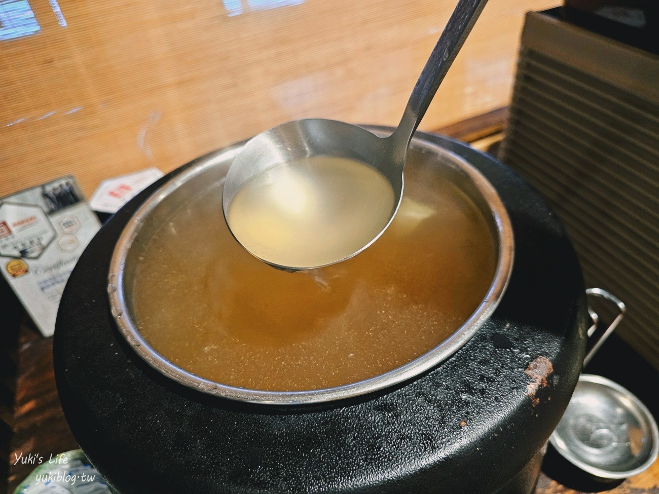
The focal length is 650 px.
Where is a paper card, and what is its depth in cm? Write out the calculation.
Position in the image: (122, 190)
Edge pixels: (91, 205), (159, 170)
Size in pixels = sqrt((159 - 91)^2 + (205 - 170)^2) = 76 px
Physical size: about 7.7 cm
Depth = focal length * physical size / size in pixels = 650 * 7.7 / 76 = 65.9 cm
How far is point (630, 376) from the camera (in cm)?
60.0
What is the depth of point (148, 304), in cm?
47.0
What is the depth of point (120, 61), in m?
0.606
